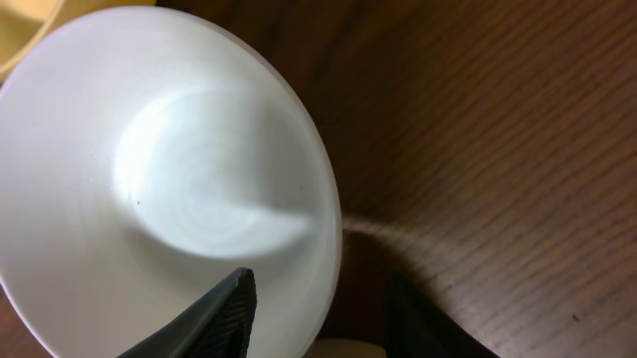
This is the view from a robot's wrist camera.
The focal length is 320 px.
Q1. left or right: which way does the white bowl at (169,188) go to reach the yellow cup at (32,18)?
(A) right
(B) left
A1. (B) left

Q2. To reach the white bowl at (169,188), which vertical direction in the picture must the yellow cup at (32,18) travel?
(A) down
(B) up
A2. (A) down

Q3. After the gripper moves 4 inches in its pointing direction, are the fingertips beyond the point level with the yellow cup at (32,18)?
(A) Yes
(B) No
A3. (A) Yes

